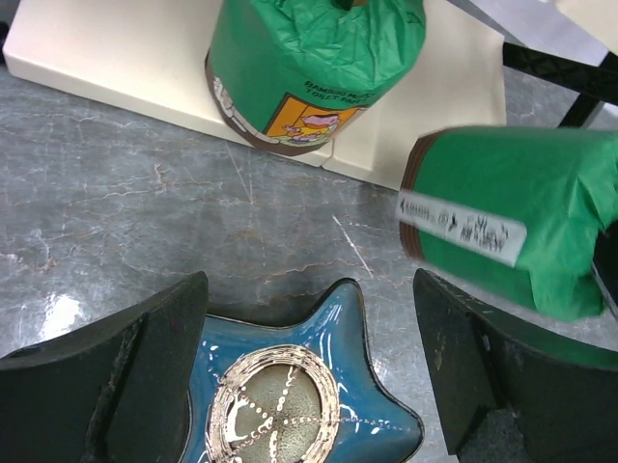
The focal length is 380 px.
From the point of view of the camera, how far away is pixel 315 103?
0.217 meters

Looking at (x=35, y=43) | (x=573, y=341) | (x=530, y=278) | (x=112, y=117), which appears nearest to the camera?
(x=573, y=341)

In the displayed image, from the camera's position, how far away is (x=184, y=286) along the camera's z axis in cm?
12.4

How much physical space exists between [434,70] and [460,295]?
1.180 ft

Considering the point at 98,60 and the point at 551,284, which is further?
the point at 98,60

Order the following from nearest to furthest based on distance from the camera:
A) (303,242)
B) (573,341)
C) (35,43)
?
(573,341)
(35,43)
(303,242)

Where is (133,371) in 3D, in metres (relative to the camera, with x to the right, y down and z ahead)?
(-0.042, 0.033, 0.088)

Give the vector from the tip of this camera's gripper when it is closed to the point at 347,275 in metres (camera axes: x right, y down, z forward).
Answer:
(0.031, 0.019, 0.188)

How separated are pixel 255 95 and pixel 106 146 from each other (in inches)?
4.71

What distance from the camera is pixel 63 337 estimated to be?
0.283 feet

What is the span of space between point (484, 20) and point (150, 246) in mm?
523

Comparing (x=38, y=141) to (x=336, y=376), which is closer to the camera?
(x=38, y=141)

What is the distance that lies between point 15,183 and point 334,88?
0.688 ft

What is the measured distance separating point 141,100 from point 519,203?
249mm

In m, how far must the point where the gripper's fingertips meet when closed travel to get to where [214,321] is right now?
0.119

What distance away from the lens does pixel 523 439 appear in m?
0.073

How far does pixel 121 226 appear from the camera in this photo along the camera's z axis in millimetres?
262

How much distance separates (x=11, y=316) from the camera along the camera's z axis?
0.225 m

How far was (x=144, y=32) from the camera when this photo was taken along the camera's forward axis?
268 millimetres

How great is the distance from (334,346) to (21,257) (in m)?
0.219

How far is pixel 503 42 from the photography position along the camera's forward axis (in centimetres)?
47.5

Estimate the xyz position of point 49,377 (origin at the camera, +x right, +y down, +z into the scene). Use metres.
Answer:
(-0.042, 0.023, 0.060)

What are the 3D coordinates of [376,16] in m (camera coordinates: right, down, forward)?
(0.032, -0.114, 0.197)

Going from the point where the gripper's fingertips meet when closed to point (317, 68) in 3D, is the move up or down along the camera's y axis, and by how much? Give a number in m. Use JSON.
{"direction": "up", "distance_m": 0.102}

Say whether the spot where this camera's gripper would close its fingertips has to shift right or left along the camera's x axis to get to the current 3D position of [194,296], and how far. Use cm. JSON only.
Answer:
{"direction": "left", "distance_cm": 4.0}

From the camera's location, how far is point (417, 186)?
0.831 feet
